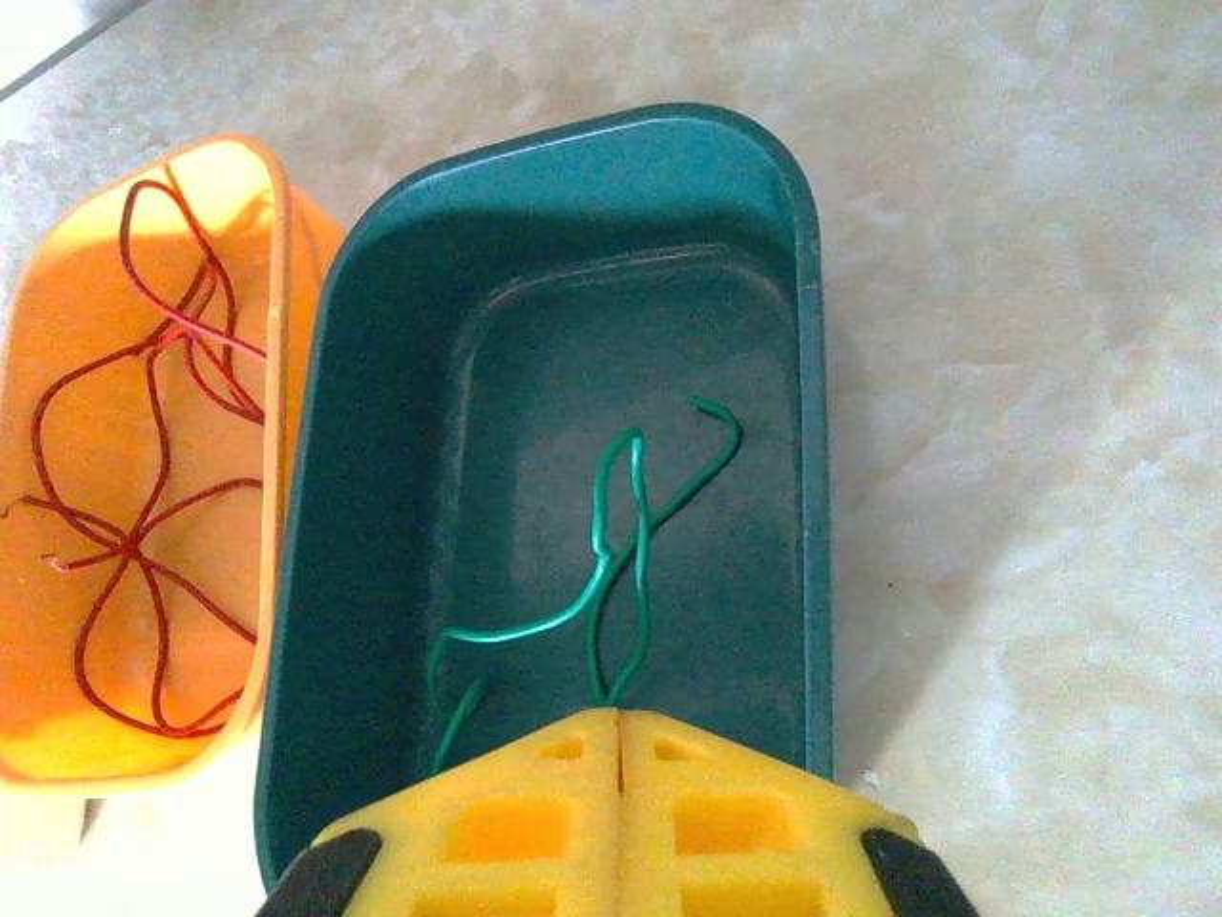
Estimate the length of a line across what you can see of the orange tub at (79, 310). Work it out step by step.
Physical size ≈ 24.3 cm
Edges: (86, 793), (197, 145)
Apparent size = √((197 − 86)² + (793 − 145)²) = 657 px
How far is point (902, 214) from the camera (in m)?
0.244
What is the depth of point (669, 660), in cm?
23.9
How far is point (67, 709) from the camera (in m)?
0.299
